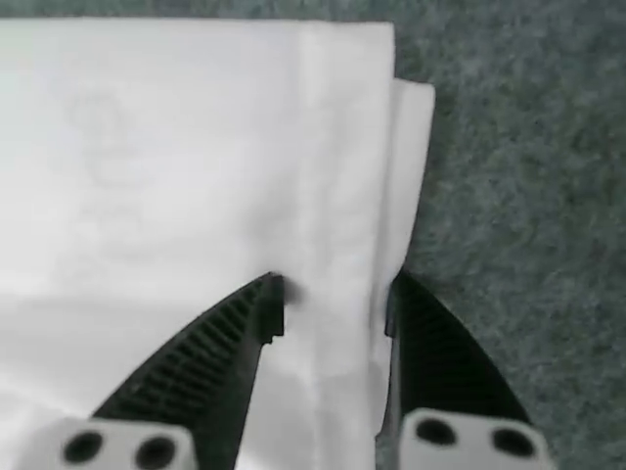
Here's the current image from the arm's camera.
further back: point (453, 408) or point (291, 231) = Point (291, 231).
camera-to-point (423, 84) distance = 9.8 cm.
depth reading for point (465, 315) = 11.9 cm.
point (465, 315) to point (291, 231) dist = 5.2 cm.
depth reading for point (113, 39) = 9.9 cm.
